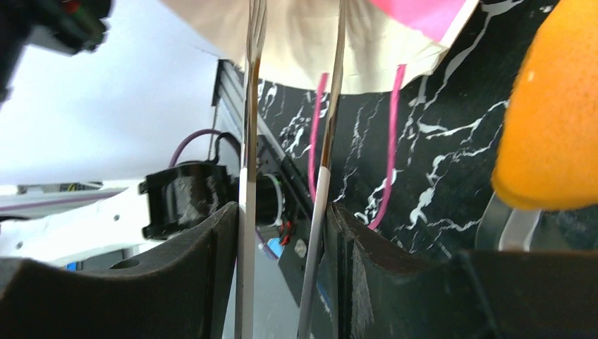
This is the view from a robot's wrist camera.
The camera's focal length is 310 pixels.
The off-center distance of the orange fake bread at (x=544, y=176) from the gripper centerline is 9.1 centimetres to the right.
